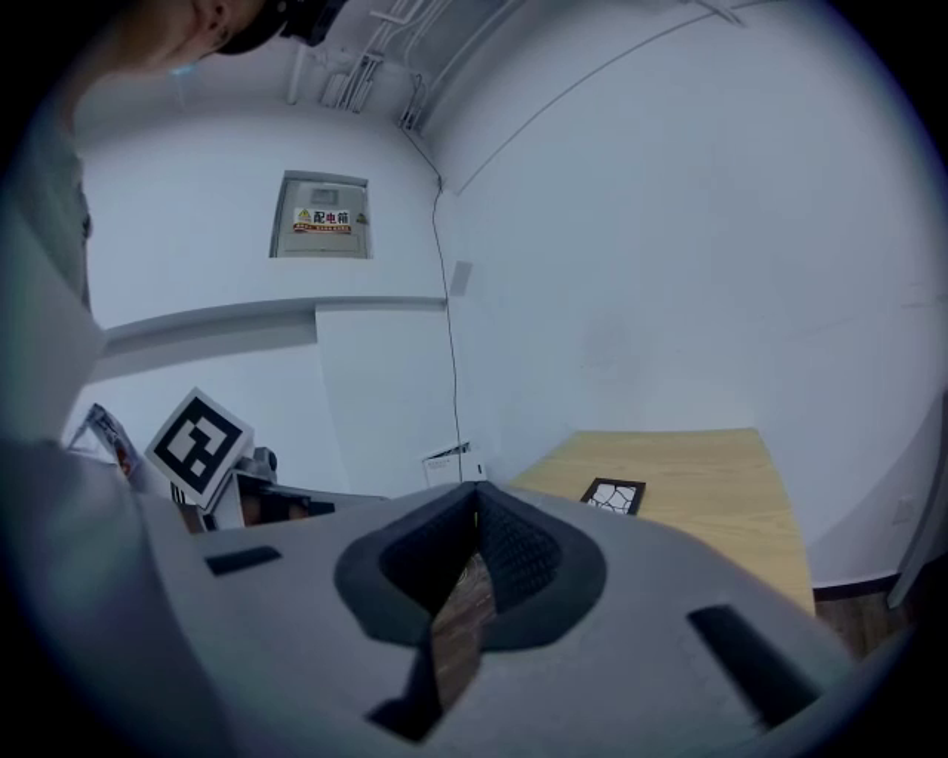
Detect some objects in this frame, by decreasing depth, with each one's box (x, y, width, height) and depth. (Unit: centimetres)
- white box: [422, 452, 65, 35], 101.6 cm
- grey electrical box: [271, 172, 98, 87], 82.1 cm

